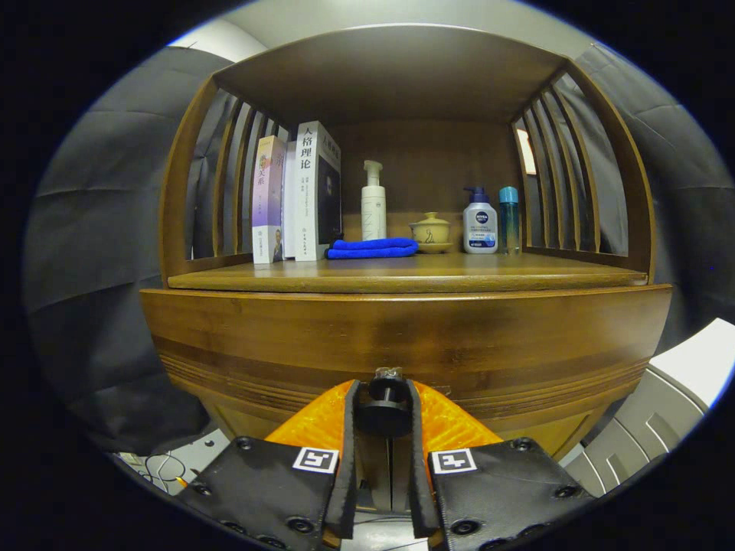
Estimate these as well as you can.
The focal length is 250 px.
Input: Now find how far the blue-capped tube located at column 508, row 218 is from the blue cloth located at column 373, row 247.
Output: Approximately 260 millimeters
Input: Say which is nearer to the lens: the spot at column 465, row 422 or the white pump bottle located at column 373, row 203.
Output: The spot at column 465, row 422
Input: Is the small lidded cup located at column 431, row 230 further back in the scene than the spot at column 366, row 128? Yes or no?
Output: No
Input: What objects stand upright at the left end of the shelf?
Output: Books
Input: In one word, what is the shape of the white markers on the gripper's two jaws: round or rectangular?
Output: Rectangular
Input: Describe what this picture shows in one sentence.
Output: A black and orange gripper faces a wooden cabinet whose open shelf holds books, a folded blue cloth, a lidded cup and several bottles.
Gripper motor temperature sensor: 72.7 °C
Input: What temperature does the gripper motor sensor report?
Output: 72.7 °C
